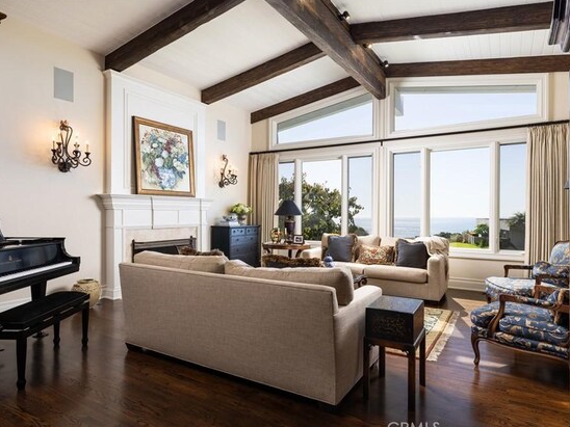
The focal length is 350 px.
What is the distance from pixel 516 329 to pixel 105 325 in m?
3.77

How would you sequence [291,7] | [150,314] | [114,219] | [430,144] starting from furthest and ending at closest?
[430,144]
[114,219]
[291,7]
[150,314]

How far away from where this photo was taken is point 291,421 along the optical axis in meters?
2.05

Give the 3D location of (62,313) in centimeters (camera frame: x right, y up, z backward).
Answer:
(-179, -81, -283)

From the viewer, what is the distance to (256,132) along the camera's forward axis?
25.4 feet

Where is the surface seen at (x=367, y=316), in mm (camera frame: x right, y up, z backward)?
(547, -683, -2355)

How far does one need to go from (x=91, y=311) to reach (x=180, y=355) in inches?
81.8

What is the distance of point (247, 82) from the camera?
19.6 ft

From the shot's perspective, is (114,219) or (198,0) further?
(114,219)

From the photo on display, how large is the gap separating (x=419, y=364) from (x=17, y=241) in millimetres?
3469

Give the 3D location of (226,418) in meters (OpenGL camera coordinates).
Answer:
(-0.35, -1.21, -2.07)

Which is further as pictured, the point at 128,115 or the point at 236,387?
the point at 128,115

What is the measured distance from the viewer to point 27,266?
285 cm

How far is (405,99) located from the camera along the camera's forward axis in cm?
628

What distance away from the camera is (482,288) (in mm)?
5561

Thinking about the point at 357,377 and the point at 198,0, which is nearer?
the point at 357,377

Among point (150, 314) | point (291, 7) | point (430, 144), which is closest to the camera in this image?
point (150, 314)

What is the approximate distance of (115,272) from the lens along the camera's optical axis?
490 centimetres

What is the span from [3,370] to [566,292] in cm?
416

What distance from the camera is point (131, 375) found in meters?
2.57

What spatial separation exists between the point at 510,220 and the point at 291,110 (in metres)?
4.38

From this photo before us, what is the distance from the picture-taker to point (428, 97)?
6075 millimetres

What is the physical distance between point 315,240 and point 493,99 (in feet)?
12.6
